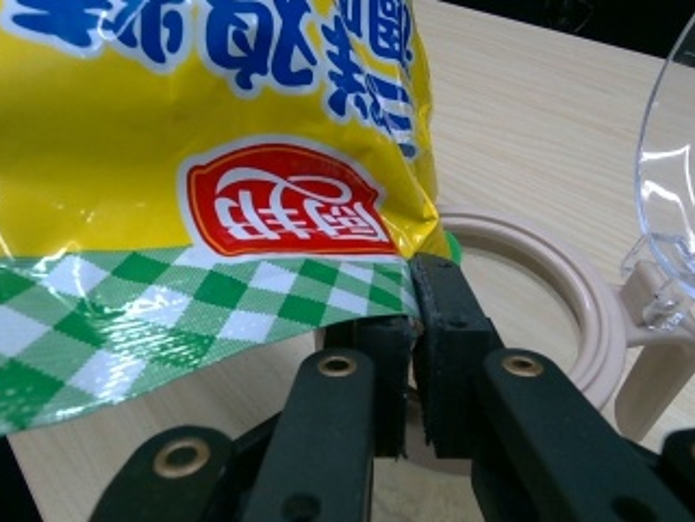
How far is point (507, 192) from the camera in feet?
1.018

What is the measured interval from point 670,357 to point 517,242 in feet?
0.162

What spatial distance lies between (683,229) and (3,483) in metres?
0.291

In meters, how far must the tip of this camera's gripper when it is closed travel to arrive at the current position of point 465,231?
0.045

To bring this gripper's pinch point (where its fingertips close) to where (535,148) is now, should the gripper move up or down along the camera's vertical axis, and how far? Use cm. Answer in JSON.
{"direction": "up", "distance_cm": 9.0}

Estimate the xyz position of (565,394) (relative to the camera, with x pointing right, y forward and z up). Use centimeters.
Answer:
(3.0, 6.4, -1.9)

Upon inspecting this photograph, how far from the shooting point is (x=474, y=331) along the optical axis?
0.250 ft

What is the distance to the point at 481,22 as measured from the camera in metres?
0.552

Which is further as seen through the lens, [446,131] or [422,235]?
[446,131]

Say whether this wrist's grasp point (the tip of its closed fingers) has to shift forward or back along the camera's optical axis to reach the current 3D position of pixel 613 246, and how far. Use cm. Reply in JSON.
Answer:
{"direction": "forward", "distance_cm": 15.6}

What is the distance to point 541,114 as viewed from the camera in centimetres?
38.5

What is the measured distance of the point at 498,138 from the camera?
0.361 metres

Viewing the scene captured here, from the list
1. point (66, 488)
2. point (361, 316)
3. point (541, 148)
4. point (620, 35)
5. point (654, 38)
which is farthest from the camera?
point (620, 35)

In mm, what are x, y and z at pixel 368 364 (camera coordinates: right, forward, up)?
(3, 74, -16)

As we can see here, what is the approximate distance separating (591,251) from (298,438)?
25.6 centimetres

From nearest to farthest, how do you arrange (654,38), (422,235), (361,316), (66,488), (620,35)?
(361,316) → (422,235) → (66,488) → (654,38) → (620,35)

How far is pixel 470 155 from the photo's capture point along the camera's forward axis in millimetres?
344

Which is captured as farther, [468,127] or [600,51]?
[600,51]

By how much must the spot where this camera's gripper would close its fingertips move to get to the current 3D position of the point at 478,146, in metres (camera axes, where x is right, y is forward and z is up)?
(0.087, 0.240, 0.092)

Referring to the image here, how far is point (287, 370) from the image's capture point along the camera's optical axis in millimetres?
218

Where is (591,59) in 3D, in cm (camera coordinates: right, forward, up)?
(24.7, 46.6, 20.3)

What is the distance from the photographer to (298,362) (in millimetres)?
221

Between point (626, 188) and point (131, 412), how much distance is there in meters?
0.319

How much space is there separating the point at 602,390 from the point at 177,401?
0.575ft

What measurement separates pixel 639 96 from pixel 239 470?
468 mm

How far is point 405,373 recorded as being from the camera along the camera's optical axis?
0.080m

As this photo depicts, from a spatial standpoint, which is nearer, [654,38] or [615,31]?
[654,38]
